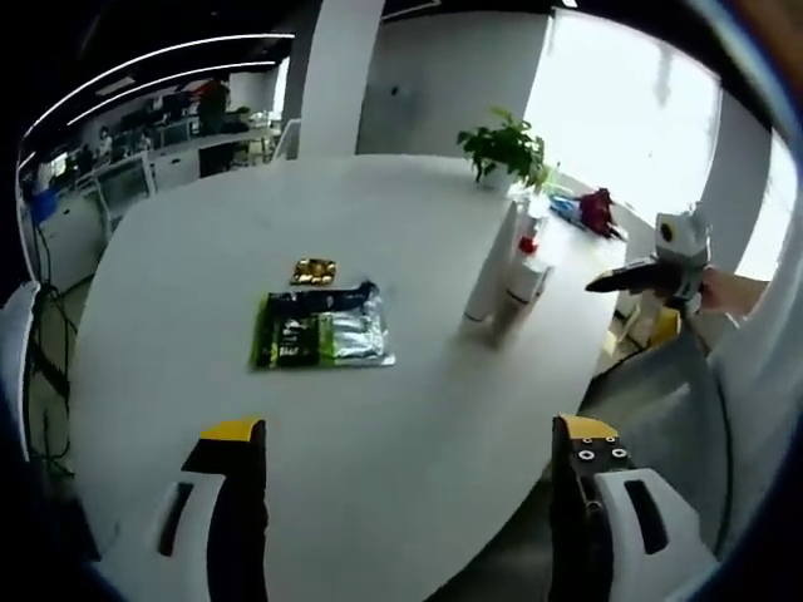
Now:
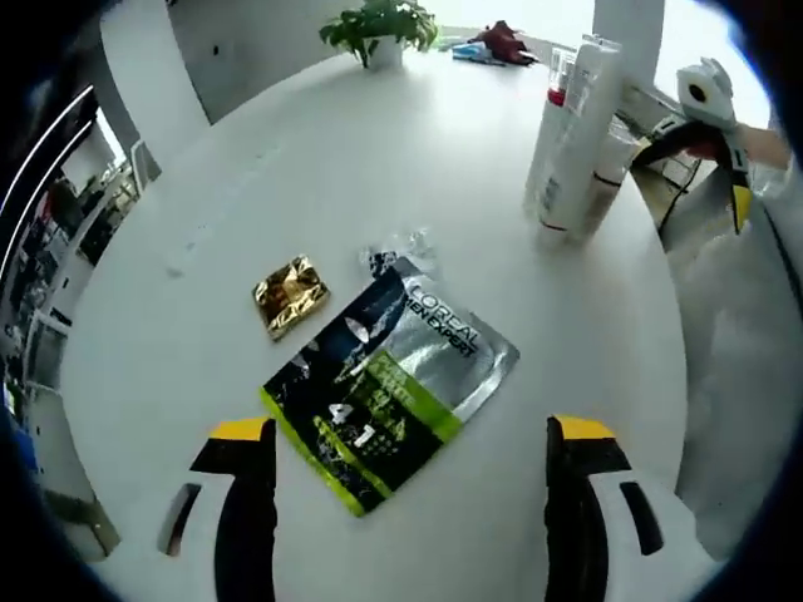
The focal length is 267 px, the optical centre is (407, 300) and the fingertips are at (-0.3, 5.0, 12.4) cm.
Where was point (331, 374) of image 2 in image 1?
[301, 307]
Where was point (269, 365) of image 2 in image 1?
[279, 289]
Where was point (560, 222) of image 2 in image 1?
[474, 313]
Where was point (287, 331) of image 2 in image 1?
[300, 284]
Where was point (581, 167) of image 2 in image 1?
[491, 276]
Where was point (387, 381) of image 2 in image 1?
[321, 326]
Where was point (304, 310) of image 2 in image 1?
[315, 280]
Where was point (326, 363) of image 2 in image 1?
[304, 302]
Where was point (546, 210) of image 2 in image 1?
[469, 304]
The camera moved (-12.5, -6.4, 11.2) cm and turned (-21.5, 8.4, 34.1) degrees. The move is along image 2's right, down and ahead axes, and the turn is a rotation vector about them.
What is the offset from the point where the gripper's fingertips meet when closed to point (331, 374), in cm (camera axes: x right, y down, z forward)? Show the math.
In image 1: (301, 307)
Lens distortion: small
With the camera's turn undone = (301, 307) rotated by (21.5, -8.4, -34.1) degrees = (247, 284)
Disparity in y = 284 - 374 = -90 px
Pixels from centre = 284 - 300 = -16 px
Depth = (focal length * move down - pixels from centre * move ahead) / disparity = (267 * (-6.4) - (-16) * 11.2) / (-90) = (-1708.8 - (-179.2)) / (-90) = -1529.6 / (-90) = 17.0 cm
Right of the camera: about -5.1 cm
Down from the camera: about 5.0 cm
Offset = (right, down, depth) - fingertips = (-5.1, 5.0, 17.0) - (-0.3, 5.0, 12.4) = (-4.8, 0.0, 4.6) cm
Between the fingers? no
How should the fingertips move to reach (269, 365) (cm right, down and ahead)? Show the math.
In image 1: (279, 289)
Lens distortion: noticeable, but triangulation still works here
With the camera's turn undone = (279, 289) rotated by (21.5, -8.4, -34.1) degrees = (211, 282)
Disparity in y = 282 - 365 = -83 px
Pixels from centre = 282 - 300 = -18 px
Depth = (focal length * move down - pixels from centre * move ahead) / disparity = (267 * (-6.4) - (-18) * 11.2) / (-83) = (-1708.8 - (-201.6)) / (-83) = -1507.2 / (-83) = 18.2 cm
Right of the camera: about -10.7 cm
Down from the camera: about 5.0 cm
Offset = (right, down, depth) - fingertips = (-10.7, 5.0, 18.2) - (-0.3, 5.0, 12.4) = (-10.4, 0.0, 5.8) cm
Between the fingers? no
